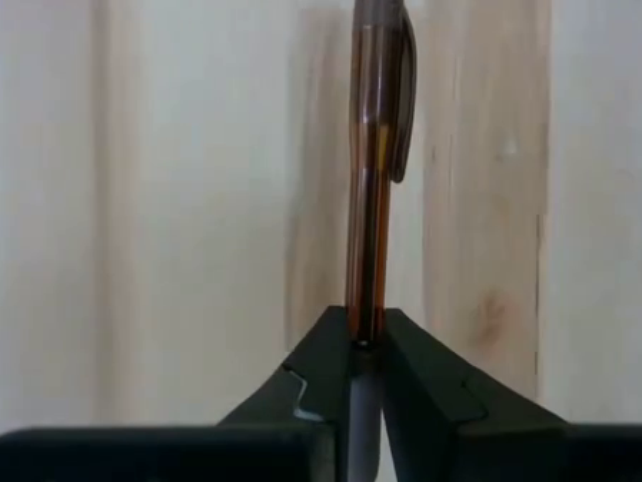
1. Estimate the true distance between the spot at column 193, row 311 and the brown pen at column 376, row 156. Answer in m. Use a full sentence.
The straight-line distance between the spot at column 193, row 311 and the brown pen at column 376, row 156 is 0.078 m.
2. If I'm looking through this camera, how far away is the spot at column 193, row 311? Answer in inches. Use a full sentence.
The camera is separated from the spot at column 193, row 311 by 5.5 in.
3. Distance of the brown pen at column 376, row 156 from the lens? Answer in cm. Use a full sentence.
The camera sees the brown pen at column 376, row 156 at a depth of 9.4 cm.
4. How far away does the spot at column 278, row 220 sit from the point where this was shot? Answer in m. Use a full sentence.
The spot at column 278, row 220 lies at roughly 0.143 m from the camera.
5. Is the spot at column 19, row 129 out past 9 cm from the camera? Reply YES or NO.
YES.
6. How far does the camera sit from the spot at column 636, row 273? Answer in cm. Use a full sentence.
Measured from the camera, the spot at column 636, row 273 is 15.8 cm away.
